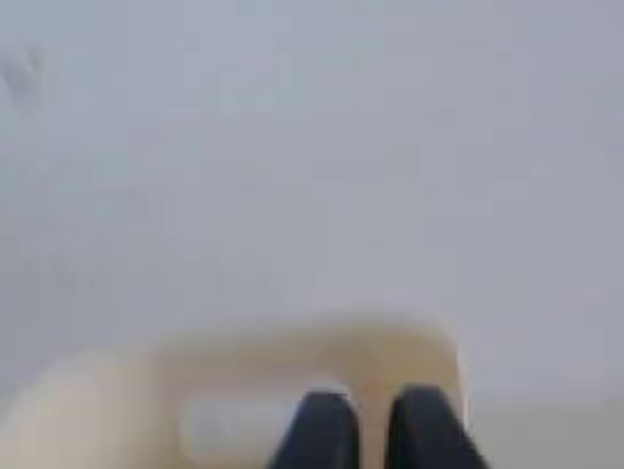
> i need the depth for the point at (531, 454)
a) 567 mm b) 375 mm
a
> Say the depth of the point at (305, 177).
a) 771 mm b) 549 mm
b
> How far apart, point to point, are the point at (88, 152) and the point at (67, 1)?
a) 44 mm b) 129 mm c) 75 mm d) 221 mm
c
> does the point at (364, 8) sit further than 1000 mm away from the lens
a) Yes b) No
b
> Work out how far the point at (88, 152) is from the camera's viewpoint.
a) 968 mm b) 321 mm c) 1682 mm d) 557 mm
d
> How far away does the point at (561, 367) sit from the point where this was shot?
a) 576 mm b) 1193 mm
a
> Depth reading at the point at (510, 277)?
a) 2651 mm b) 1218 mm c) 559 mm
c
